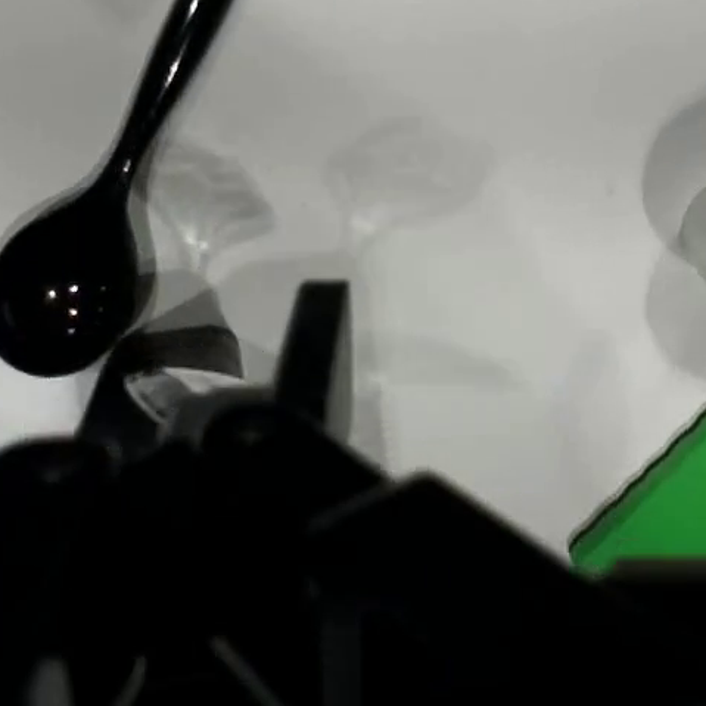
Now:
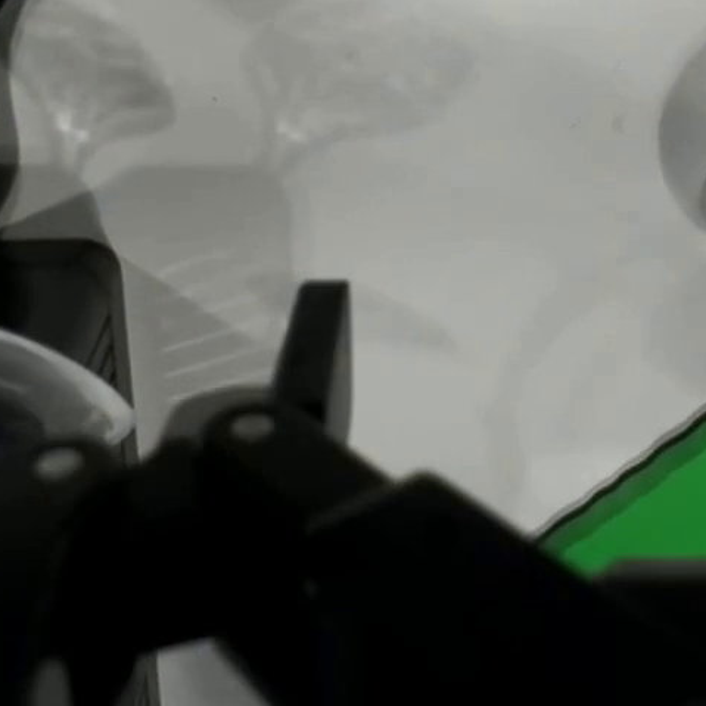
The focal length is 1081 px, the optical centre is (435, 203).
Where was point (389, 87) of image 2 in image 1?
[435, 181]
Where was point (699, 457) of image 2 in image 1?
[705, 443]
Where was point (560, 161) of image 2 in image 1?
[570, 223]
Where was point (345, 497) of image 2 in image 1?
on the gripper
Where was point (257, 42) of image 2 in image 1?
[332, 158]
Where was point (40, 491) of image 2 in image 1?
on the gripper
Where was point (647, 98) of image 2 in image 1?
[630, 167]
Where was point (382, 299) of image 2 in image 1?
[444, 347]
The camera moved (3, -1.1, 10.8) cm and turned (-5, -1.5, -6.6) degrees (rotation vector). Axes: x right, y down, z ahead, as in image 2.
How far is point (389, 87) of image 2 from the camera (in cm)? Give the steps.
Same point in image 1: (435, 181)
Lens distortion: small
With the camera's turn undone = (435, 181) rotated by (5, 1.5, 6.6) degrees = (471, 88)
Shift in x = 471 - 389 = 82 px
Pixels from centre = 471 - 435 = 36 px
Depth = (focal length * move right - pixels from centre * move ahead) / shift = (1081 * 3 - 36 * 10.8) / 82 = (3243 - 388.8) / 82 = 2854.2 / 82 = 34.8 cm
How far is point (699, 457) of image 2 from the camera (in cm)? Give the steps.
Same point in image 1: (705, 443)
Lens distortion: small
With the camera's turn undone = (705, 443) rotated by (5, 1.5, 6.6) degrees = (707, 378)
Shift in y = 378 - 457 = -79 px
Pixels from centre = 378 - 203 = 175 px
Depth = (focal length * move down - pixels from centre * move ahead) / shift = (1081 * (-1.1) - 175 * 10.8) / (-79) = (-1189.1 - 1890) / (-79) = -3079.1 / (-79) = 39.0 cm
